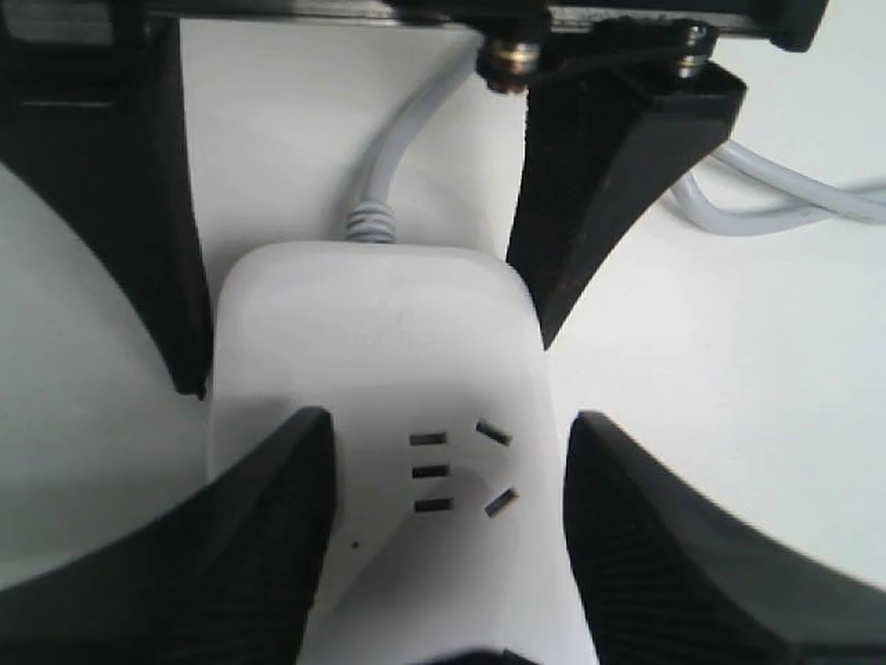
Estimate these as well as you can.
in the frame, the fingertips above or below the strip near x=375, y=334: Below.
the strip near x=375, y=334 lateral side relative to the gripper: Left.
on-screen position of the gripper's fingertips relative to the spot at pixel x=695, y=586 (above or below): Above.
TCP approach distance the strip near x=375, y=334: 29 millimeters.
